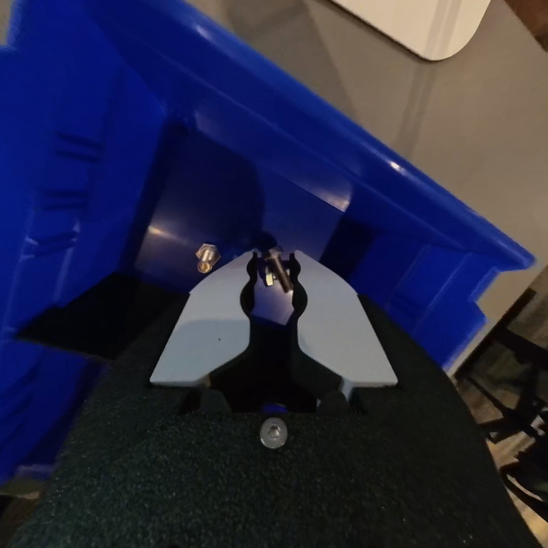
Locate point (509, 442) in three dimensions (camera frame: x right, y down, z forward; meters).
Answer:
(1.637, 1.173, 1.597)

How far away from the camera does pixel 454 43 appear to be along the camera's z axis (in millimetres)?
159

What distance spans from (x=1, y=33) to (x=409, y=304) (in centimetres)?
28.8

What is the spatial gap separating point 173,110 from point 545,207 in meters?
0.334

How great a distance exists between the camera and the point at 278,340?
0.209 metres

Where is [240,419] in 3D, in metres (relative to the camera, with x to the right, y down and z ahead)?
(-0.007, 0.032, 0.050)

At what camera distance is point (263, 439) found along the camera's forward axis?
0.157ft

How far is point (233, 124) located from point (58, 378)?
21.2 cm

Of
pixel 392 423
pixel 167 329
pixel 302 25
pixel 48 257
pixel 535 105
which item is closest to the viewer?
pixel 392 423

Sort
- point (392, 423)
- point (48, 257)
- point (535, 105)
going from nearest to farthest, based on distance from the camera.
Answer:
point (392, 423) → point (48, 257) → point (535, 105)

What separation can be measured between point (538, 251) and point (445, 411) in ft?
0.984

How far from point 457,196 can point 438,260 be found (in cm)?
10.4

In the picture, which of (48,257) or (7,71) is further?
(48,257)

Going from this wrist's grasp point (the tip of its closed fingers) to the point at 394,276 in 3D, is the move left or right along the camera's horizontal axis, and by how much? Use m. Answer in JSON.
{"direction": "right", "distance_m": 0.089}

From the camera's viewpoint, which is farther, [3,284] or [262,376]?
[262,376]

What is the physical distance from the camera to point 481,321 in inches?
4.65

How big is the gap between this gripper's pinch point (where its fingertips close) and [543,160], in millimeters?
263

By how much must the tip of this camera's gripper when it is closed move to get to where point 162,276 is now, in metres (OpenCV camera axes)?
(-0.090, 0.012, 0.045)

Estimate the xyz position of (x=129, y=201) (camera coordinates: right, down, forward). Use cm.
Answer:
(-9.7, -4.9, 15.5)

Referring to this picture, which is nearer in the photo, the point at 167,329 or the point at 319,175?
the point at 167,329

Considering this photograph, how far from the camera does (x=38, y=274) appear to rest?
0.361 ft

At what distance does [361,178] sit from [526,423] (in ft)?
6.429

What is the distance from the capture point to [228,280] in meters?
0.101

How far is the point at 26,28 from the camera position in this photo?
65 millimetres

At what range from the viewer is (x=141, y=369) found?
6.5 centimetres

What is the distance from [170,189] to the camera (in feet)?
0.549

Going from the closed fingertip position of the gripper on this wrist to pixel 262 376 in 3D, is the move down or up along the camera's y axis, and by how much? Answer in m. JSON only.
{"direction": "down", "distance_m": 0.085}
